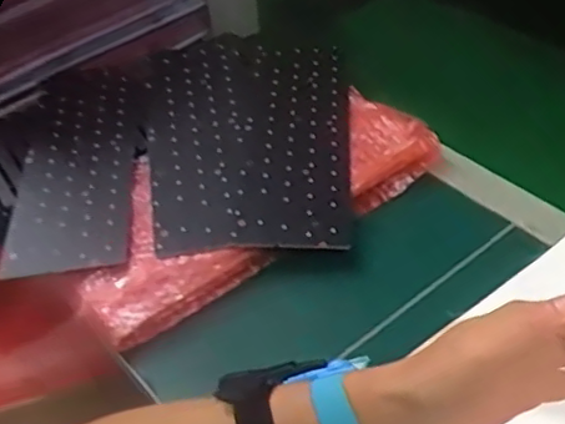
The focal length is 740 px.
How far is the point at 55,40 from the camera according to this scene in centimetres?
78.2

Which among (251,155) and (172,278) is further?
(251,155)

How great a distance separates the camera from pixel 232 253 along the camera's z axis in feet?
1.853

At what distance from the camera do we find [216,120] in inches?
27.41

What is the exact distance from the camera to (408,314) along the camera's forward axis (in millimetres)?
543

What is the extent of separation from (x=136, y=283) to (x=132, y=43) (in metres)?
0.384

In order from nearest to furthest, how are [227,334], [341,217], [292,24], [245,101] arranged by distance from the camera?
[227,334] < [341,217] < [245,101] < [292,24]

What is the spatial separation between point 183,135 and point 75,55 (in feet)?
0.648

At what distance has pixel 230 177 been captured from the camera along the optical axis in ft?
2.070

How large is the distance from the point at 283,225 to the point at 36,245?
0.199 metres

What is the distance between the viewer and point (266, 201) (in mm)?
607

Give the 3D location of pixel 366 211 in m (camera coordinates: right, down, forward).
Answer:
(0.071, -0.001, 0.628)

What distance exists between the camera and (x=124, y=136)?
0.679 metres

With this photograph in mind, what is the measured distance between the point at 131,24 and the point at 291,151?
278 millimetres

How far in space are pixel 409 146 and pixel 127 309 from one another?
273 millimetres

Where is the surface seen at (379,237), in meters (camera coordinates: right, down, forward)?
(0.077, 0.020, 0.586)

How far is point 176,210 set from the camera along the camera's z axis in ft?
2.012

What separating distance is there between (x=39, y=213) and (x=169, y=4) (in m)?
0.320

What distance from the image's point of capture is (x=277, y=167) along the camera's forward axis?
0.633m

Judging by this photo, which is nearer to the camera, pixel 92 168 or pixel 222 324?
pixel 222 324

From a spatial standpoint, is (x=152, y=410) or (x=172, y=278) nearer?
(x=152, y=410)

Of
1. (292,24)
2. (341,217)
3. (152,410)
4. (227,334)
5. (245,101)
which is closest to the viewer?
(152,410)

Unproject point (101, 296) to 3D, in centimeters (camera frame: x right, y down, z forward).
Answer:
(-13.3, 6.2, 55.1)
